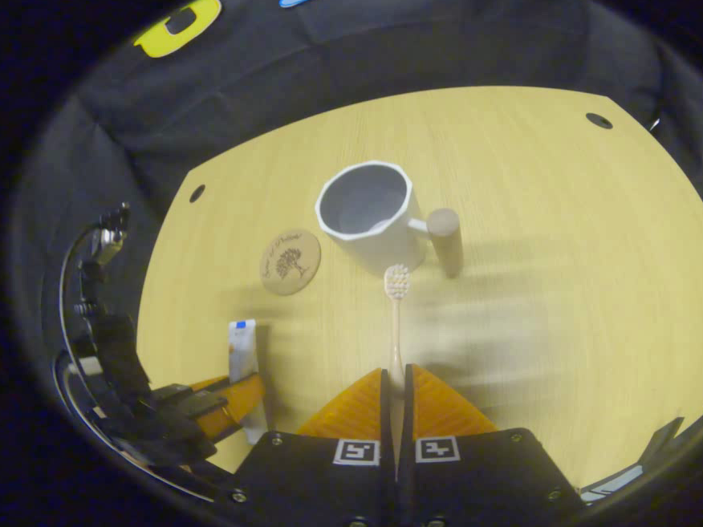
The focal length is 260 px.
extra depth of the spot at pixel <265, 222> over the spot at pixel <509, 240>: 14 cm
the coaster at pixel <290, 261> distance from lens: 32 cm
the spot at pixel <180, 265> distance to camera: 41 cm
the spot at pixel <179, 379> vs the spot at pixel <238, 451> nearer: the spot at pixel <238, 451>
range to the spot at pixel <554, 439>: 13 cm
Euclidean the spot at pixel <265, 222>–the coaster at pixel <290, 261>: 10 cm
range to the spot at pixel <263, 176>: 44 cm
